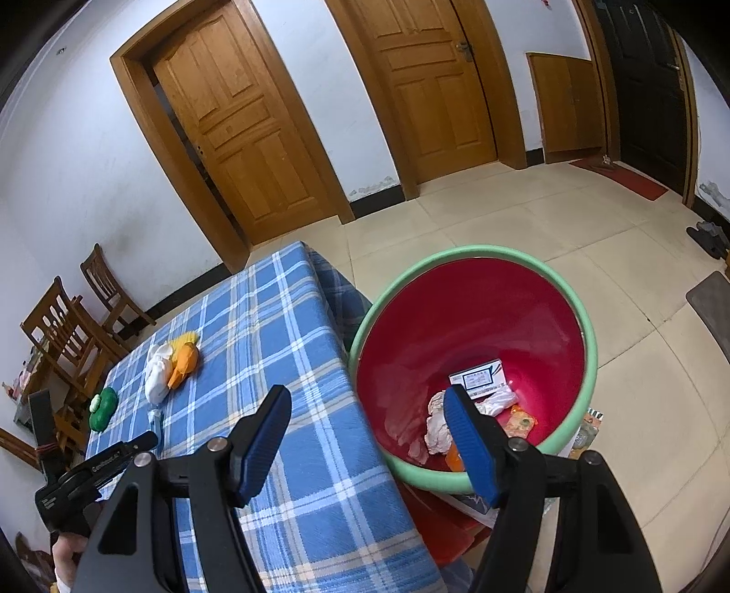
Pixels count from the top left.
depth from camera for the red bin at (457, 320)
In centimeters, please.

36.1 centimeters

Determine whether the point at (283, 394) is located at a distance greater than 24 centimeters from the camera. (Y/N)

N

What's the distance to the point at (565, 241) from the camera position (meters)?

0.989 meters

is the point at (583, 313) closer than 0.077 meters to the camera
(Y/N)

N

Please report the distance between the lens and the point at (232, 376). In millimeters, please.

273 millimeters

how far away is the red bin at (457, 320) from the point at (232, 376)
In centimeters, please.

28.6 centimeters

